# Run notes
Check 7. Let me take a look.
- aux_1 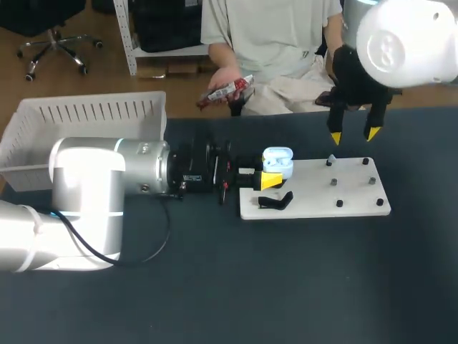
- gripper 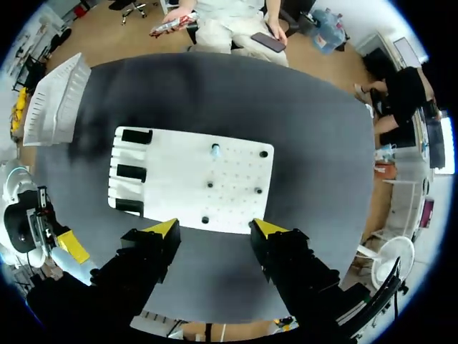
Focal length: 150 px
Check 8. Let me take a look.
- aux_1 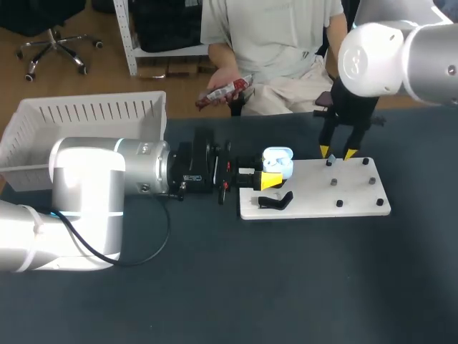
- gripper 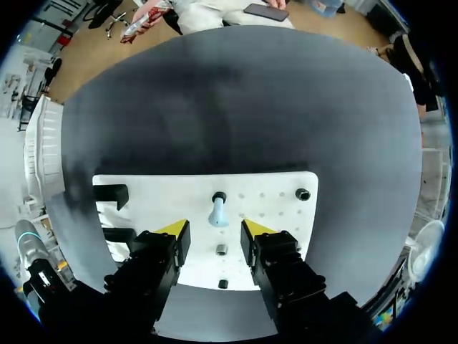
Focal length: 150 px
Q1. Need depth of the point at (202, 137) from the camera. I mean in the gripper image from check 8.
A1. Its depth is about 15.0 centimetres.

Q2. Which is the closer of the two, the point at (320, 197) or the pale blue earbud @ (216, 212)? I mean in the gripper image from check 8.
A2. The pale blue earbud @ (216, 212) is nearer.

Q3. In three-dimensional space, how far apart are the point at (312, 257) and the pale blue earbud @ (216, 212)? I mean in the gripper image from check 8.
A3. Close to 14.7 centimetres.

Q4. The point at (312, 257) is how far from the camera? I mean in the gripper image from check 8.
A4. It's roughly 14.2 centimetres from the lens.

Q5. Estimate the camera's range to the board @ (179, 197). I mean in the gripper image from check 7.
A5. Somewhere near 24.3 centimetres.

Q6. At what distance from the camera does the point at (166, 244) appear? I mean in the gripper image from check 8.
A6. About 7.2 centimetres.

